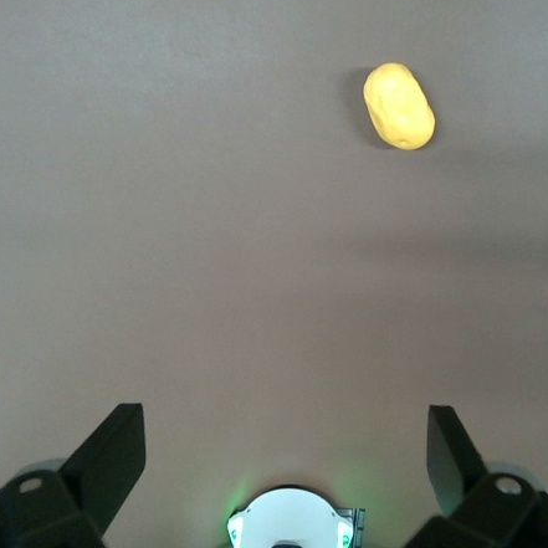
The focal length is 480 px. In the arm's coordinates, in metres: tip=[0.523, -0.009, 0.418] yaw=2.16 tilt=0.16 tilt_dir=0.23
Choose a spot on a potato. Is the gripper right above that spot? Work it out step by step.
Potato: at (399, 106)
Going straight down, the gripper lands at: (327, 225)
Gap right in the image ≈ 0.074 m
Gap up in the image ≈ 0.129 m
Image right, in the arm's axes = (cos(yaw), sin(yaw)) = (cos(2.16), sin(2.16)) = (-0.556, 0.831)
Image up, in the arm's axes = (-sin(yaw), cos(yaw)) = (-0.831, -0.556)
Move = gap right · image right + gap up · image up = 0.074 · (-0.556, 0.831) + 0.129 · (-0.831, -0.556) = (-0.148, -0.010) m
Target = tip + move = (0.523, -0.009) + (-0.148, -0.010) = (0.375, -0.019) m
Length of the move = √((-0.148)² + (-0.010)²) = 0.148 m
Lined up (within 0.02 m)? 0.148 ≥ 0.02, so no
